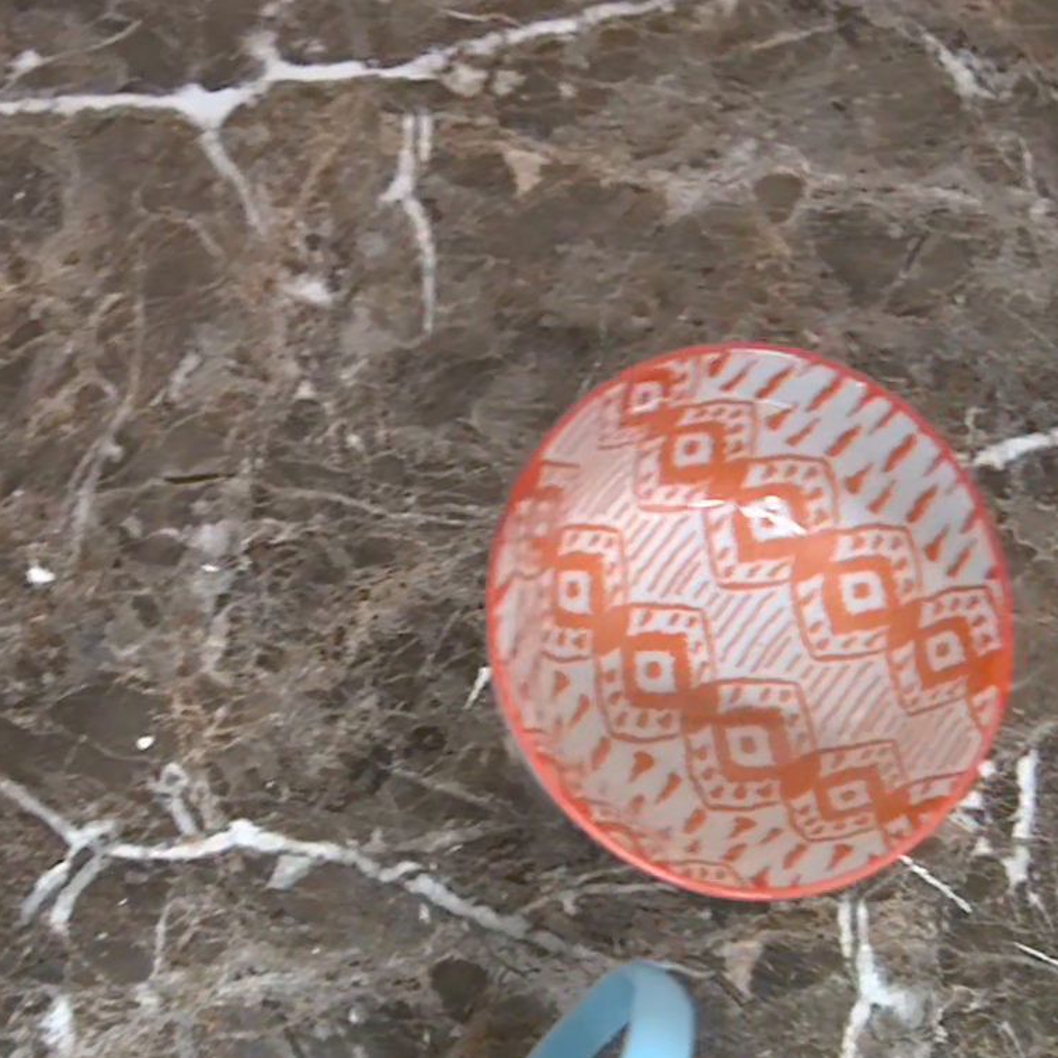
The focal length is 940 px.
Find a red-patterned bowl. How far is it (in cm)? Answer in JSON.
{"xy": [742, 578], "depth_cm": 25.8}
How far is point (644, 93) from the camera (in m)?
0.313
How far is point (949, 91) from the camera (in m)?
0.321
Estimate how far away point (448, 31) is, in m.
0.311
